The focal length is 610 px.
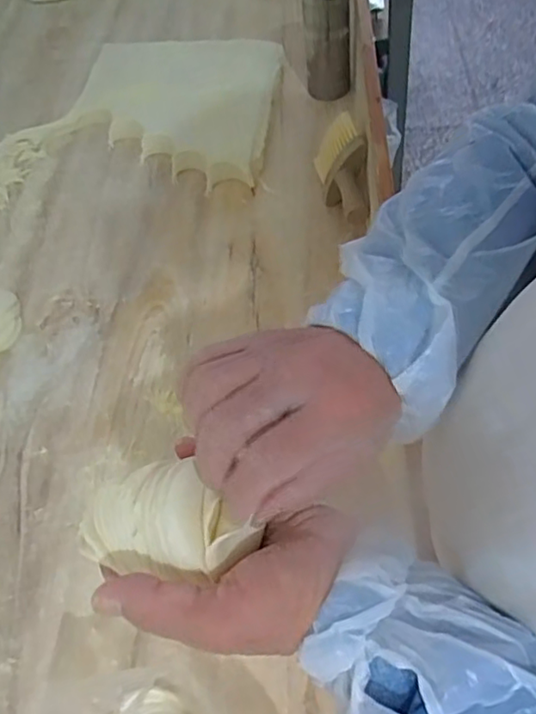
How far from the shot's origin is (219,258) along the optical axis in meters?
0.723

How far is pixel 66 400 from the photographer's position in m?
0.647

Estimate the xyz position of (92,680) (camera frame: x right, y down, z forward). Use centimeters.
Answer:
(-14.0, 25.8, 50.5)

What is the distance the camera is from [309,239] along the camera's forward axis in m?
0.730

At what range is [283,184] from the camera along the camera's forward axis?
2.559 ft

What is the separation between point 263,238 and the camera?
0.735m

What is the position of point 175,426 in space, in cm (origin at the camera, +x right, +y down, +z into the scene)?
(-9.2, 6.9, 61.9)

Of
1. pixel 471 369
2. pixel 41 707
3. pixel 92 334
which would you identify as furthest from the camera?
pixel 92 334

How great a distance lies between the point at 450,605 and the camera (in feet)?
0.852

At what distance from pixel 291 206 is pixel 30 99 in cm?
48.1

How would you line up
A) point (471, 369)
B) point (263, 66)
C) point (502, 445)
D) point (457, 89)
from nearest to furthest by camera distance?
point (502, 445)
point (471, 369)
point (263, 66)
point (457, 89)

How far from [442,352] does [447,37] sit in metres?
2.257

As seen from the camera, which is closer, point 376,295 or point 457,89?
point 376,295

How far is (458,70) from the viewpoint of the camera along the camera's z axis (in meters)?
2.081

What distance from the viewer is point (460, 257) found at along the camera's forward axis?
11.99 inches

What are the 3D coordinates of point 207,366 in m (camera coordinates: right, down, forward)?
(-0.027, 0.004, 0.272)

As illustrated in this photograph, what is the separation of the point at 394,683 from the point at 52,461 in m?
0.443

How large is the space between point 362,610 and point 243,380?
10.7 centimetres

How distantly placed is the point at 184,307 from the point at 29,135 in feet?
1.213

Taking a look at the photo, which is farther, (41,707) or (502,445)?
(41,707)

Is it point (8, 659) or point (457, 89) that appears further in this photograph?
point (457, 89)

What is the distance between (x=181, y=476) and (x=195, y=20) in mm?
996

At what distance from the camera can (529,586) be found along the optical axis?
0.251 m
